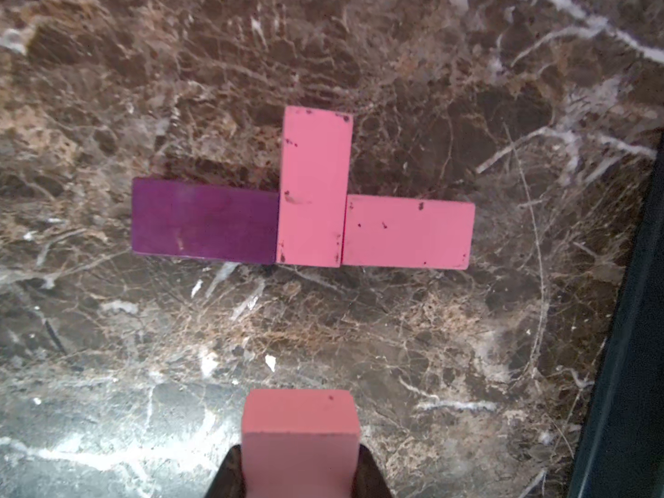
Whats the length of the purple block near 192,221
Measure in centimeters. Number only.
5.9

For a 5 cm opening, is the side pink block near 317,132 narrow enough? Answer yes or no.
Yes.

